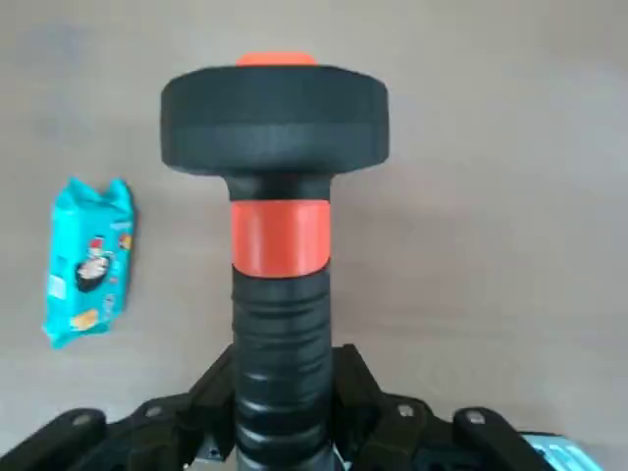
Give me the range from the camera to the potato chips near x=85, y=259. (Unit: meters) 0.276
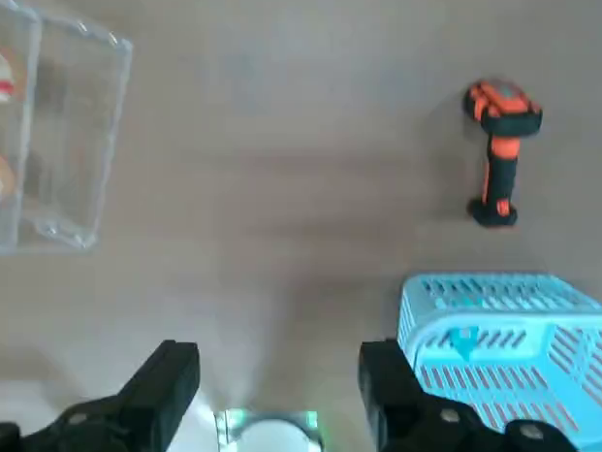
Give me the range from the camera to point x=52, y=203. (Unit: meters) 0.591
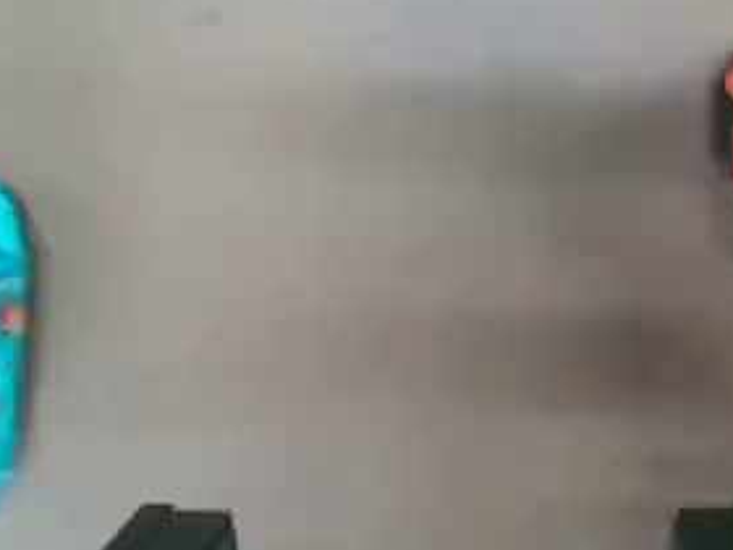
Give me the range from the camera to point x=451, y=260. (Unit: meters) 0.371
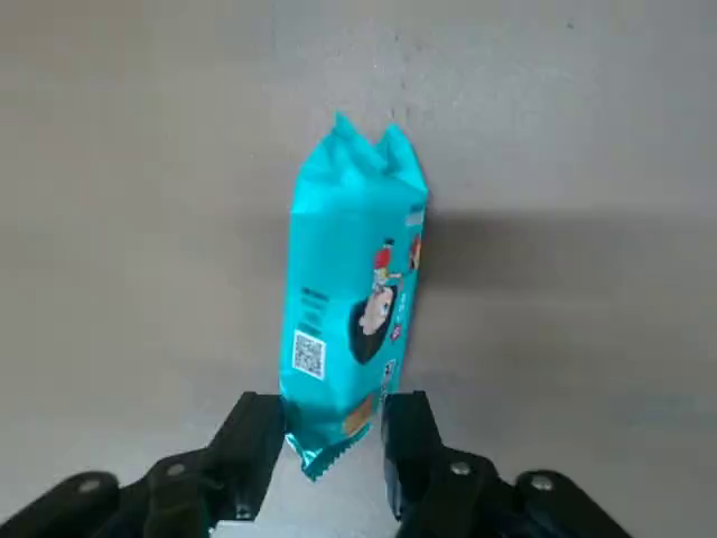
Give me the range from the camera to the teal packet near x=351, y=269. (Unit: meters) 0.140
